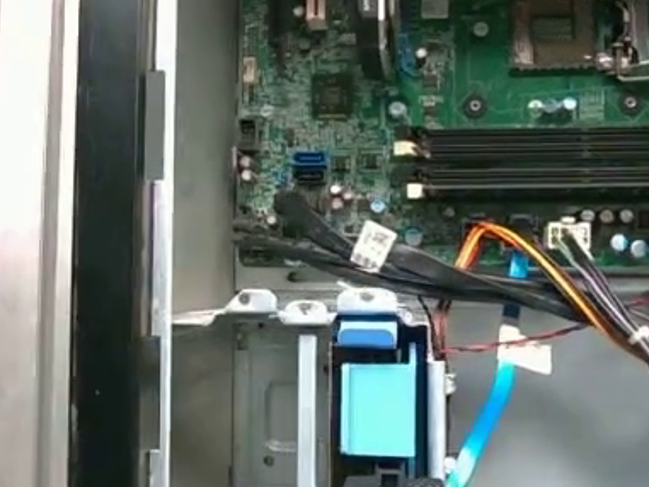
[request] Estimate the distance between the camera and the spot at pixel (183,418). (in centimeters)
[reply] 28.0 cm.
[request] Estimate the distance between the camera and the spot at pixel (263,349). (in centimeters)
[reply] 36.1 cm.
[request] Can you tell how far the spot at pixel (436,320) is from the camera? (in centimeters)
[reply] 28.3 cm.
[request] I need to know: is the spot at pixel (45,189) nearer the camera than the spot at pixel (585,114) is? True or false?
[reply] False.
[request] the depth at the spot at pixel (481,361)? (in centimeters)
[reply] 34.6 cm.
[request] is the spot at pixel (348,45) closer than 20 cm to the camera
True or false?
[reply] False.
